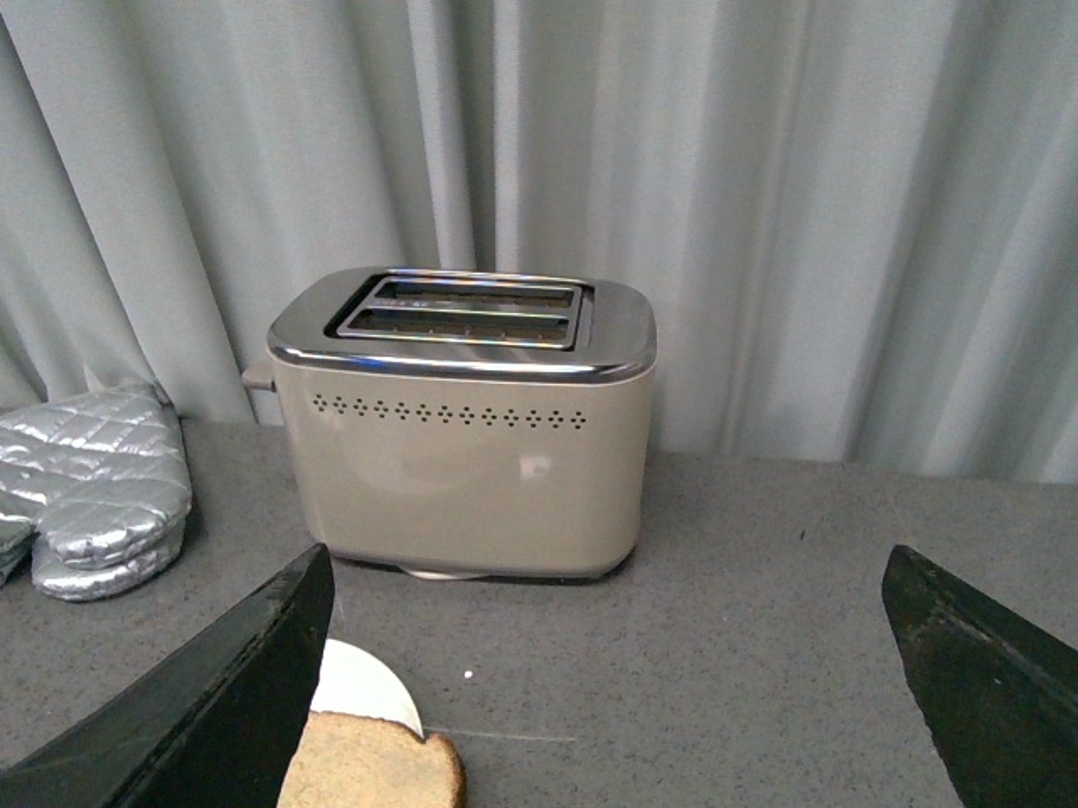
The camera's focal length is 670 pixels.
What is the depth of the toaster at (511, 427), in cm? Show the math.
Physical size ~ 23.3 cm
Opposite edges: (284, 414), (647, 435)
Apparent size = sqrt((647 - 284)**2 + (435 - 414)**2) = 364 px
Depth = focal length * physical size / apparent size = 670 * 23.3 / 364 = 42.9 cm
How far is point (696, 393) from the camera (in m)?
0.626
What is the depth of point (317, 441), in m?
0.432
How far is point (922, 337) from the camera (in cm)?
58.7
